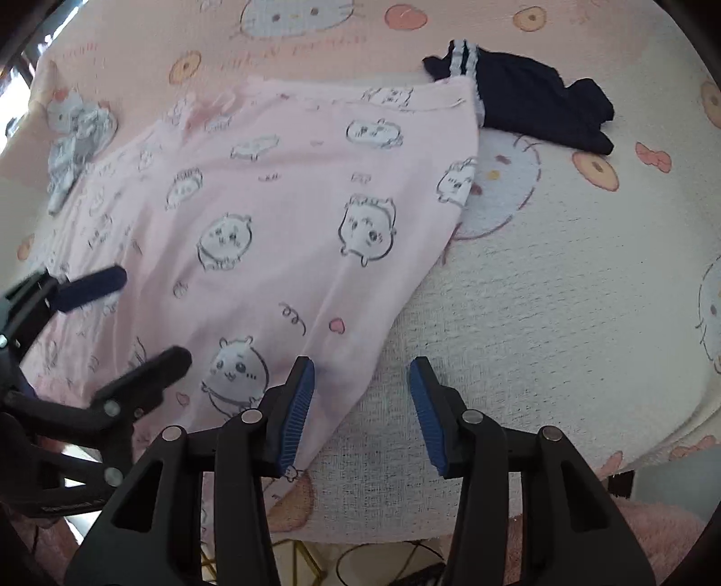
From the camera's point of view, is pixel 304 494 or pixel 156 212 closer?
pixel 304 494

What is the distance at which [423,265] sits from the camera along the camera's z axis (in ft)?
0.519

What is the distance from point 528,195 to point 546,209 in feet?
0.060

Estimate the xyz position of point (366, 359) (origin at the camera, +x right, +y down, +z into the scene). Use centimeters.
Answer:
(0.4, 3.3, 14.2)

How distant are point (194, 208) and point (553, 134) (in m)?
0.343

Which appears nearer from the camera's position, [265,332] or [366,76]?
[265,332]

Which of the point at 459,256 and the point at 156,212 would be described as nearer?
the point at 459,256

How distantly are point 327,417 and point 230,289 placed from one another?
9.8 cm

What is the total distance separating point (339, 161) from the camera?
7.77 inches

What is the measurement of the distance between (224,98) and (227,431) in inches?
15.49

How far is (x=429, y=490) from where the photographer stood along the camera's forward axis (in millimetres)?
114

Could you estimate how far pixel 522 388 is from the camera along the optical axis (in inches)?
5.03

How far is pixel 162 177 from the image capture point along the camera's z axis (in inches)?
8.70

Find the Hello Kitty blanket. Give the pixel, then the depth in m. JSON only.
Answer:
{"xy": [563, 289], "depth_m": 0.145}

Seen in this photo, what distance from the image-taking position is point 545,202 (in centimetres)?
17.2

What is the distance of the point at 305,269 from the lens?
0.532 ft

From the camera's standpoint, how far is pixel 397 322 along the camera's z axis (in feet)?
0.490

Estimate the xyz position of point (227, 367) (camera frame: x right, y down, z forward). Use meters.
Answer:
(-0.076, 0.041, 0.144)
